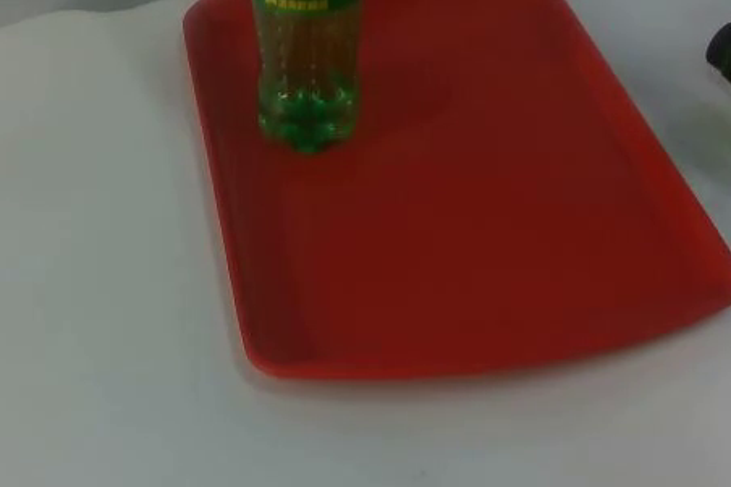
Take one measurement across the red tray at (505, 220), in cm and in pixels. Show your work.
Real size ≈ 25.6 cm
Opposite edges: (219, 201), (643, 120)
Apparent size = √((643 − 219)² + (201 − 120)²) = 432 px
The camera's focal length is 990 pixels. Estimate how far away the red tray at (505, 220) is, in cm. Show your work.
Distance = focal length × real size ÷ apparent size = 990 × 25.6 ÷ 432 = 58.7 cm
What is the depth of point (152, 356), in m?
0.518
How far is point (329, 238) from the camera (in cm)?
56.2
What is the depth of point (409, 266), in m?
0.543
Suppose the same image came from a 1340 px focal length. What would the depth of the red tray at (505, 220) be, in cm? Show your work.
Distance = focal length × real size ÷ apparent size = 1340 × 25.6 ÷ 432 = 79.4 cm
